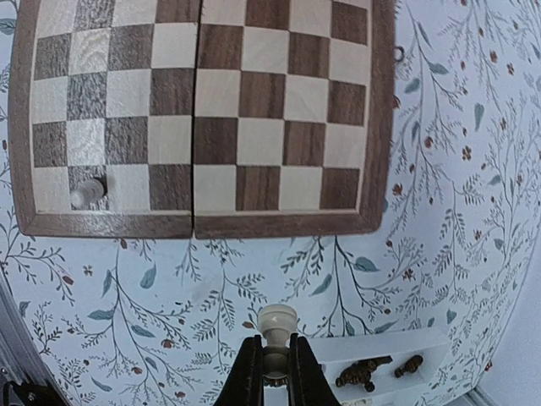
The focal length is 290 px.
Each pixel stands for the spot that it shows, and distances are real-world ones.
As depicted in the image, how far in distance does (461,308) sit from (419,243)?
0.16 m

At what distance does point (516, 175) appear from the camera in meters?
0.28

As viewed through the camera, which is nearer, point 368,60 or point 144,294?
point 368,60

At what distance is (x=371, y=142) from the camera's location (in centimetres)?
20.0

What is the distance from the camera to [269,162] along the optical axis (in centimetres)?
18.8

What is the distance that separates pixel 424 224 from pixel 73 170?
30.7cm

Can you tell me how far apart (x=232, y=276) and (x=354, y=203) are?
0.373 feet

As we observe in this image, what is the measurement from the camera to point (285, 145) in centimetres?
18.7

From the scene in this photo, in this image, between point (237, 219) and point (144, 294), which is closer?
point (237, 219)

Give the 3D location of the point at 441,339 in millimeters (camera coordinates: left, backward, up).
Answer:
(-206, -280, -168)

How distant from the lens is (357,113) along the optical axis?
19.2 cm

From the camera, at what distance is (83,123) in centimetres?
15.5

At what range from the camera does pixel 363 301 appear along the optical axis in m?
0.27

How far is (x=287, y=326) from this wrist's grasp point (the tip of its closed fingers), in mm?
12

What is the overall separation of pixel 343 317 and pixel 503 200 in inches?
9.93

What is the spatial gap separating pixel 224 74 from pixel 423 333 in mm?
345

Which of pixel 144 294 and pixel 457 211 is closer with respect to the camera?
pixel 144 294

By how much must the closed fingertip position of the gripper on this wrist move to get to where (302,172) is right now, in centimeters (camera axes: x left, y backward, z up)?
(-1.9, -10.1, 7.2)

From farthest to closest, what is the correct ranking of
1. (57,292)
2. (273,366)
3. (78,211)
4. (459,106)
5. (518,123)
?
(518,123)
(459,106)
(57,292)
(78,211)
(273,366)

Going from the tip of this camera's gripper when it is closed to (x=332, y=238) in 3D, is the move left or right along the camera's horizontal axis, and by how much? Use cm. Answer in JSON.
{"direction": "right", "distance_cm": 5.0}

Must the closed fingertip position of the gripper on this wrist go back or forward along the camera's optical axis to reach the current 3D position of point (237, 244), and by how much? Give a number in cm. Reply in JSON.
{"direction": "forward", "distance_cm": 13.2}

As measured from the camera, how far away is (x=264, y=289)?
241 mm

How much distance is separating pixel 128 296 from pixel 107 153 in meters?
0.13

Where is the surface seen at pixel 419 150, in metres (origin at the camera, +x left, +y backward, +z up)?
(-0.136, -0.238, 0.047)

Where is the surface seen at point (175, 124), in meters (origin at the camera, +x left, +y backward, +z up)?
(0.060, -0.169, 0.048)

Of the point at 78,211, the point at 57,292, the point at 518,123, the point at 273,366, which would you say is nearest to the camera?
the point at 273,366

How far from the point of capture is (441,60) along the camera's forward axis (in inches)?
8.70
